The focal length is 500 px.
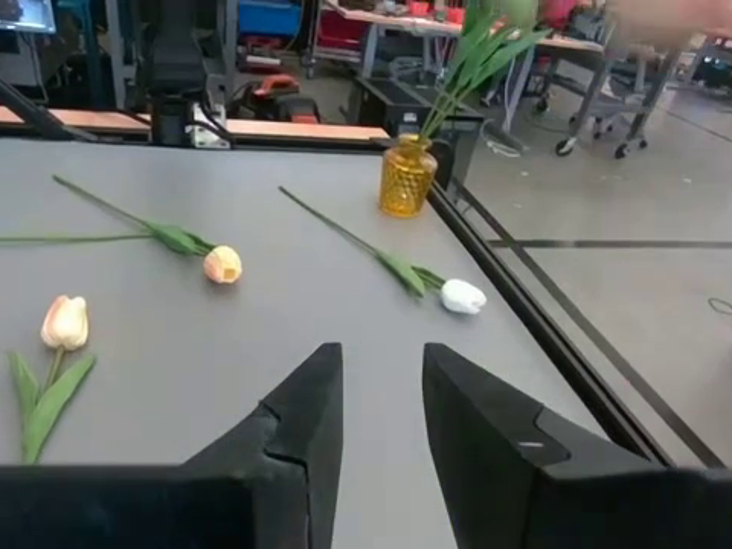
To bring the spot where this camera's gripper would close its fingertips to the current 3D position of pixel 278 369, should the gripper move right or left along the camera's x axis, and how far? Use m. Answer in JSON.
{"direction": "left", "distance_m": 0.079}

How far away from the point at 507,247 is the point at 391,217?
73.72 inches

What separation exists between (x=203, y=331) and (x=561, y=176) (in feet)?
10.912

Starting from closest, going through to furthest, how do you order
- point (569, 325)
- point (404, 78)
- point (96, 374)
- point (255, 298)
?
1. point (96, 374)
2. point (255, 298)
3. point (569, 325)
4. point (404, 78)

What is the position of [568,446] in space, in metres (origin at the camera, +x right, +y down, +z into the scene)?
(0.026, 0.022, 0.064)

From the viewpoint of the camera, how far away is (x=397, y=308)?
504 millimetres

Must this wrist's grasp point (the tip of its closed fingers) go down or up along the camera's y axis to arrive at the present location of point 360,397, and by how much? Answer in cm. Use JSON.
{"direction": "down", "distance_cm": 8.1}

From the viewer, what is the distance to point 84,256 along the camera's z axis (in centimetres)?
48.0

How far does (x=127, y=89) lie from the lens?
8.111 feet

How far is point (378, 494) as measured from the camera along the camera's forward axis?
1.097 feet

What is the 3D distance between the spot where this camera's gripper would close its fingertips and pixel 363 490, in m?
0.259

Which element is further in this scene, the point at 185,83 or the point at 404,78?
the point at 404,78

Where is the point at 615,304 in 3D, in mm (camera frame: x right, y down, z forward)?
(1077, 130, 2175)

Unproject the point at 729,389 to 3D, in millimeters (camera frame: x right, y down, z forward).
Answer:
(1329, 423, 1850)

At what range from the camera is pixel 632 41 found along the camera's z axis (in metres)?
3.490

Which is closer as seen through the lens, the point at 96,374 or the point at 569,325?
the point at 96,374

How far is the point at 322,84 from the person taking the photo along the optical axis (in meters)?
3.640

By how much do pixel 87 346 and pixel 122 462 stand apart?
11.9 cm

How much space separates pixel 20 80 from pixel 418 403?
2.844 meters

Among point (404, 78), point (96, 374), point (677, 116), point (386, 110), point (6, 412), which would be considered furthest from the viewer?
point (677, 116)

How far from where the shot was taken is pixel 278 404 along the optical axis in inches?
2.87

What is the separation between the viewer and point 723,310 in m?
2.303

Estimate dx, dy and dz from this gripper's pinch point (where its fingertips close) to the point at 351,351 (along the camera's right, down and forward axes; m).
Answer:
(-0.018, 0.050, 0.332)

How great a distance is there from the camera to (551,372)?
0.467 m

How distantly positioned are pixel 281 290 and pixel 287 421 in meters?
0.433

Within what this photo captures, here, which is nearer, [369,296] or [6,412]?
[6,412]

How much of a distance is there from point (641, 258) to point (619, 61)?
6.083 ft
